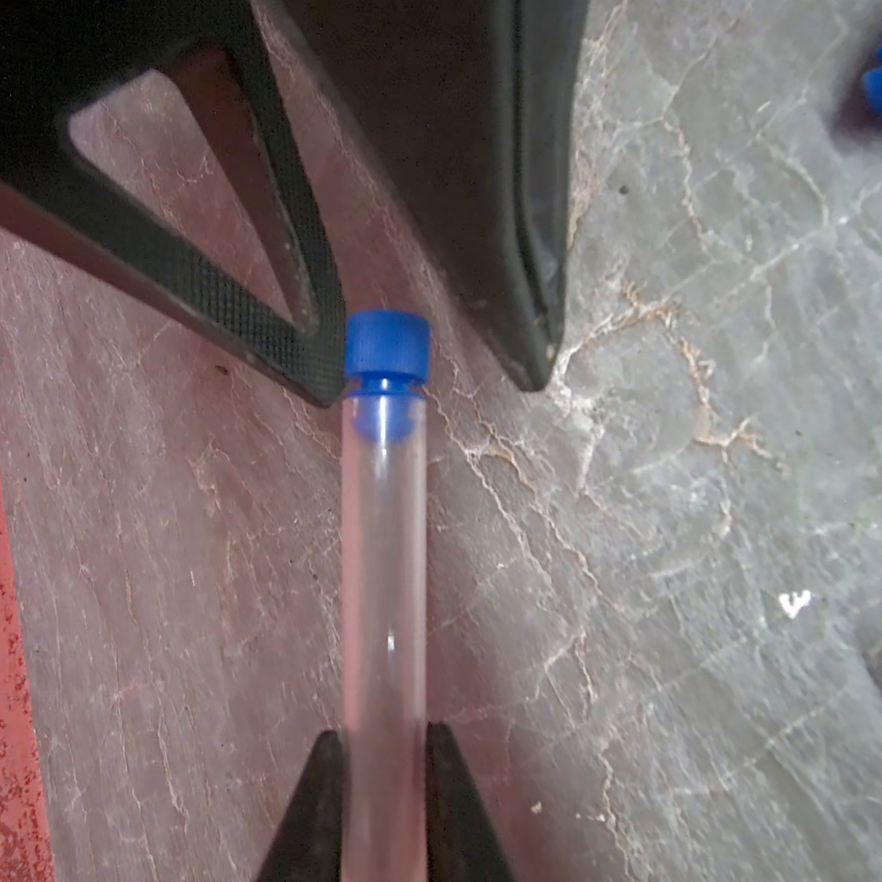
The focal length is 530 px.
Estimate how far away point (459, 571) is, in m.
0.155
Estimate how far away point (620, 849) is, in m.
0.128
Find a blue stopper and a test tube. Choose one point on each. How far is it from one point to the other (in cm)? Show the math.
Blue stopper: pixel (387, 331), depth ≈ 9.2 cm
Test tube: pixel (382, 818), depth ≈ 8.9 cm
Gap in the image plane ≈ 7.7 cm
Depth gap = 9.2 − 8.9 = 0.3 cm
Distance = √(gap in the image plane² + depth gap²) = √(7.7² + 0.3²) = 7.7 cm
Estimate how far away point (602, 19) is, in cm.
12.9
